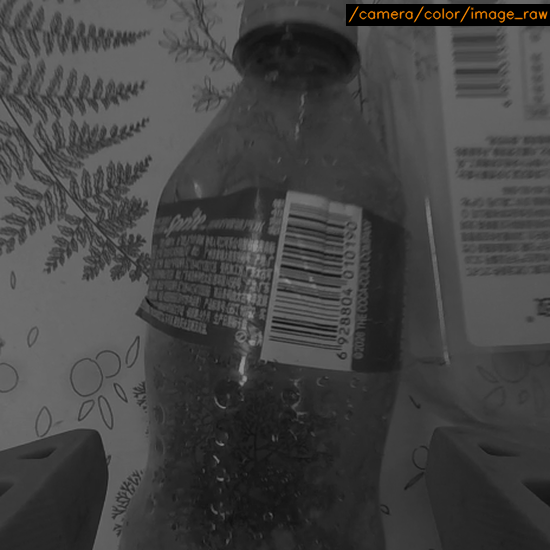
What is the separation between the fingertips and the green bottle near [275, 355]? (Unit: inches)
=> 0.9 in.
